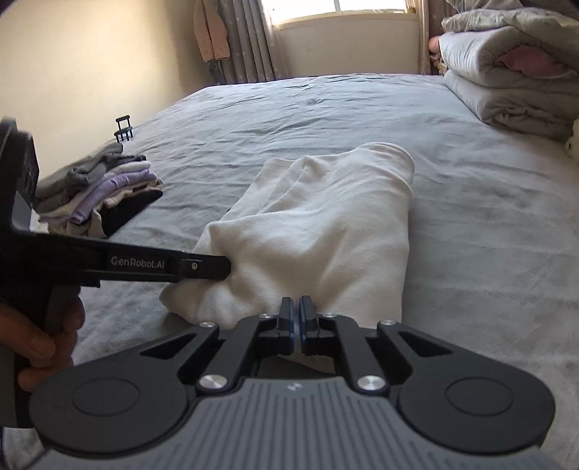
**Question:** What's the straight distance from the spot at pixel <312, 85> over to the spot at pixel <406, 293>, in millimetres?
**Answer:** I get 1080 millimetres.

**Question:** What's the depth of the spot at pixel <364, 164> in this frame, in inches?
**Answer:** Roughly 9.1 inches.

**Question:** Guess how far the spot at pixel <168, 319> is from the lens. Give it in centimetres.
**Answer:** It's roughly 19.8 centimetres from the lens.

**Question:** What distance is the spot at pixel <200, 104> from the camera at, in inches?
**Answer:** Its depth is about 45.8 inches.

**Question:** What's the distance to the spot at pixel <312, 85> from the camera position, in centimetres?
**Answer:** The depth is 100.8 centimetres.

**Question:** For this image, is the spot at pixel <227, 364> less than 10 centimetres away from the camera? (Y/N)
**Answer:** Y

